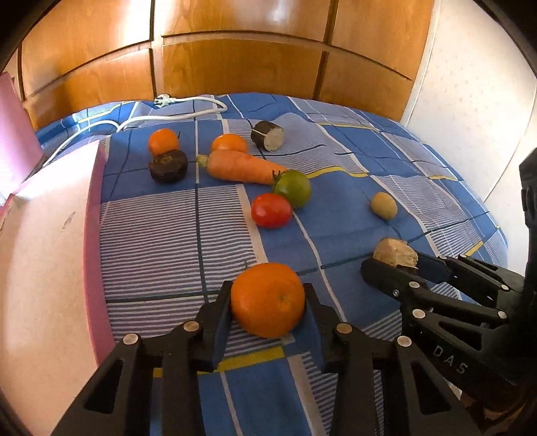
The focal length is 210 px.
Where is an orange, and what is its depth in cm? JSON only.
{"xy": [267, 294], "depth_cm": 9.5}
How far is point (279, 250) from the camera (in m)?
0.14
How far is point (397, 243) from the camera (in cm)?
12.9
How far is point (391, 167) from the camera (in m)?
0.26
